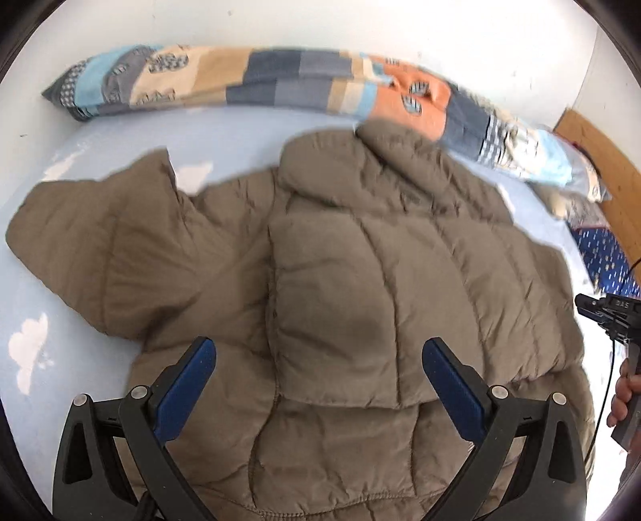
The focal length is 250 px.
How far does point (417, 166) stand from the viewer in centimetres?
23.0

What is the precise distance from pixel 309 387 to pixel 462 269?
0.472 feet

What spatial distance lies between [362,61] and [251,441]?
2.210 feet

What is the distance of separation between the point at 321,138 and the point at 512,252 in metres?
0.24

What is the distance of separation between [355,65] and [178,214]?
519mm

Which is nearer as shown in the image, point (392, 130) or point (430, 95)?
point (392, 130)

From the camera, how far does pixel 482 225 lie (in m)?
0.21

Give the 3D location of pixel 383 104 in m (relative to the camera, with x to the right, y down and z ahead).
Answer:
(0.133, -0.343, 0.422)

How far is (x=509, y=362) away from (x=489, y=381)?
0.087 ft

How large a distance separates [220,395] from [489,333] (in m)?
0.18

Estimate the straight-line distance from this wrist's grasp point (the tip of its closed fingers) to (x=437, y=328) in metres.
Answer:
0.08

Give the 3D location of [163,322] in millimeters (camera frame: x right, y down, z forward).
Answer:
(-100, 34, 132)

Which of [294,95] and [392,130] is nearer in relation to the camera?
[392,130]

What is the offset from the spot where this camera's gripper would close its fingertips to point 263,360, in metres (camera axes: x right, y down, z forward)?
(-0.032, 0.017, 0.000)

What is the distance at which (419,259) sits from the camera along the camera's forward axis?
0.17 metres

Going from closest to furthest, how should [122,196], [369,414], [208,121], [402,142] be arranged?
[369,414], [122,196], [402,142], [208,121]

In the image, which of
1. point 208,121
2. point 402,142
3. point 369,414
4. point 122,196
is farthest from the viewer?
point 208,121

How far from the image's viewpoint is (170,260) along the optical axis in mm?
144

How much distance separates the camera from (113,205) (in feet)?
0.46

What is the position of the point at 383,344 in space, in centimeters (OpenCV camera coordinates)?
(3.5, 4.2, 12.9)

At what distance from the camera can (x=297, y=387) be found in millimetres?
118

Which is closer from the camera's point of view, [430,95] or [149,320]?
[149,320]

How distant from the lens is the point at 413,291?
0.497 ft

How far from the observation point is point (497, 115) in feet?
1.42

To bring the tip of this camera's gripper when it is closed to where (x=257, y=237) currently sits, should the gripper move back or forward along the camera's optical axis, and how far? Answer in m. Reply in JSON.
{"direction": "forward", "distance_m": 0.055}

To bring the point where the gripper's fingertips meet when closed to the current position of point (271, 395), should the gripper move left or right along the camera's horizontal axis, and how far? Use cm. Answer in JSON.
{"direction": "left", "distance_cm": 2.6}

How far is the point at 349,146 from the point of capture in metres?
0.24
